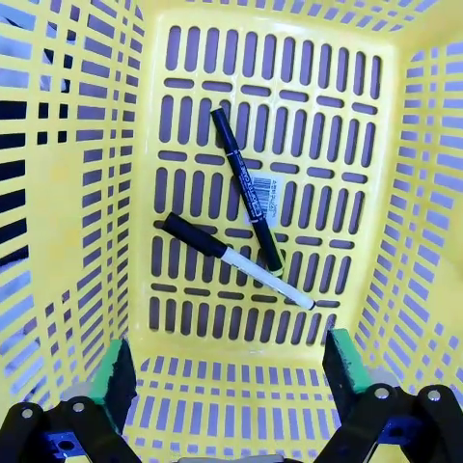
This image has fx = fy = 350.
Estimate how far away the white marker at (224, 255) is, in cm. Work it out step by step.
Actual size ~ 13.4 cm
Edge pixels: (166, 220), (312, 307)
Size in pixels = sqrt((312 - 166)**2 + (307 - 220)**2) = 170 px
Distance = focal length * actual size / size in pixels = 350 * 13.4 / 170 = 27.6 cm
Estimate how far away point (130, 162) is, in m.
0.237
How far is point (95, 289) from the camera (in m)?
0.209
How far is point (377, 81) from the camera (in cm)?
22.9
